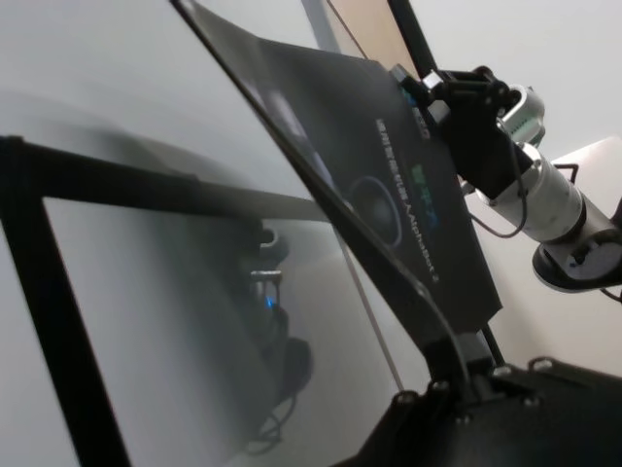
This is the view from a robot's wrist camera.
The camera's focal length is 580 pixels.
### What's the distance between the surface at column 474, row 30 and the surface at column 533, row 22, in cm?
14.7 centimeters

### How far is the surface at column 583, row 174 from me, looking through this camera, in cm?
156.0 centimeters

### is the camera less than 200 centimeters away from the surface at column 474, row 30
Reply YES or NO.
YES

